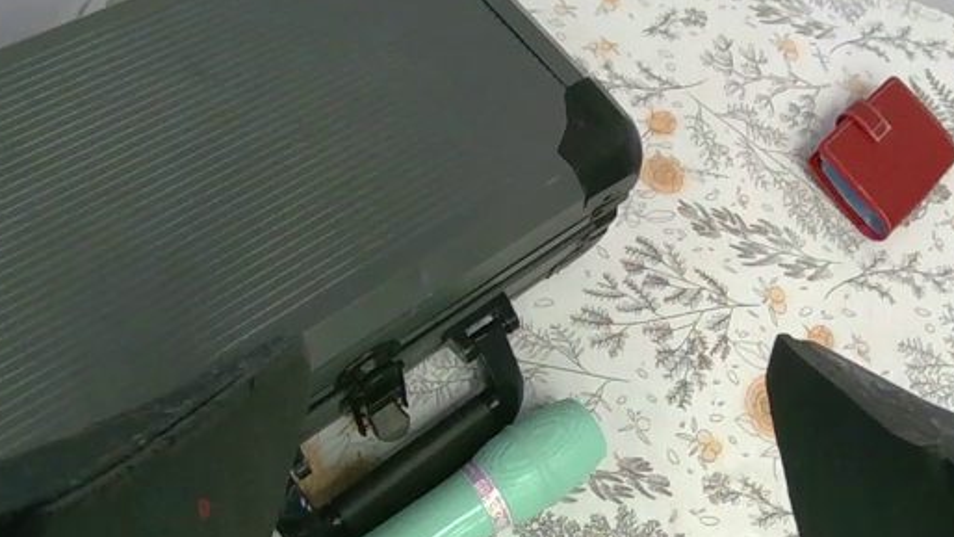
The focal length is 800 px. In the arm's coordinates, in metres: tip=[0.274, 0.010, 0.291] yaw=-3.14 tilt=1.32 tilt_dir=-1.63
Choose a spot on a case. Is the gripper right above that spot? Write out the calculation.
Case: pixel (303, 151)
Going straight down, the gripper lands at: (421, 521)
Error right in the image ≈ -0.068 m
Error up in the image ≈ 0.142 m
Image right, in the arm's axes = (cos(yaw), sin(yaw)) = (cos(-3.14), sin(-3.14)) = (-1.000, -0.002)
Image up, in the arm's axes = (-sin(yaw), cos(yaw)) = (0.002, -1.000)
Move = error right * image right + error up * image up = -0.068 * (-1.000, -0.002) + 0.142 * (0.002, -1.000) = (0.068, -0.142) m
New position = tip + move = (0.274, 0.010) + (0.068, -0.142) = (0.342, -0.132) m
Distance to move = sqrt(0.068^2 + (-0.142)^2) = 0.157 m
Lined up (within 0.02 m)? 0.157 >= 0.02, so no
